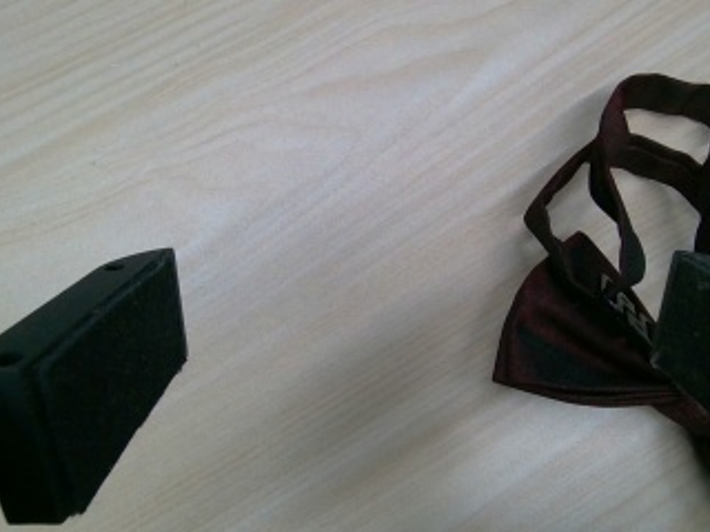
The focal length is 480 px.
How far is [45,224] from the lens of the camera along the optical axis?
0.17 metres

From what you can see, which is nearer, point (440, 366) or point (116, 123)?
point (440, 366)

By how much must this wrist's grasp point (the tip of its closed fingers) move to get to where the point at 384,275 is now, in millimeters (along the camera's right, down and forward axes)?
(-7, 1, 52)

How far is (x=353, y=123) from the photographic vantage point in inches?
6.89

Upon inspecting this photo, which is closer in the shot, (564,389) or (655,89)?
(564,389)

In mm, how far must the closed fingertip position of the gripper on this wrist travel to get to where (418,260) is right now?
53

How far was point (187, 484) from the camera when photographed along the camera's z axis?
0.501 feet

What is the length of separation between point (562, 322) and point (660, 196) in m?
0.07

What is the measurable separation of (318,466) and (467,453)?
47mm

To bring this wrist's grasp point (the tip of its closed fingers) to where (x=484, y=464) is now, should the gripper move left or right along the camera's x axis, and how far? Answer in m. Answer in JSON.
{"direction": "right", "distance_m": 0.024}

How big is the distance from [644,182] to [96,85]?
0.665 ft

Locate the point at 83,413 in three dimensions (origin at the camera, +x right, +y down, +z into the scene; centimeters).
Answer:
(-3.7, 2.0, 6.7)

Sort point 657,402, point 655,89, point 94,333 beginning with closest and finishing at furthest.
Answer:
1. point 94,333
2. point 657,402
3. point 655,89

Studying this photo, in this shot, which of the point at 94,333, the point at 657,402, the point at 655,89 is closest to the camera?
the point at 94,333

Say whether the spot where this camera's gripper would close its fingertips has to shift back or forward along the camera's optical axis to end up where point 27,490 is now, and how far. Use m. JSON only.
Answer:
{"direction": "back", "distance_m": 0.047}

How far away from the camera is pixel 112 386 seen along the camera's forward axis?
0.07m

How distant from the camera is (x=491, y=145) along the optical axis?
0.17 metres

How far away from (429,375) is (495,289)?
0.04 meters

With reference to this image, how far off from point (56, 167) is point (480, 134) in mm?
152

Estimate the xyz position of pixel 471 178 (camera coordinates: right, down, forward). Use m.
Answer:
(0.041, -0.031, 0.168)

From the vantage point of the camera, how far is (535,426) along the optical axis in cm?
14.9

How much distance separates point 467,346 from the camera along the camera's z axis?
156 mm

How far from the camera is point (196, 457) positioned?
154 mm

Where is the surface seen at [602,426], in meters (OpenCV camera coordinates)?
(0.079, 0.051, 0.148)

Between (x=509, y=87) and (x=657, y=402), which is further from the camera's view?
(x=509, y=87)

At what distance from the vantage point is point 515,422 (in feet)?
0.49

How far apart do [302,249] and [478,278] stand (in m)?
0.06
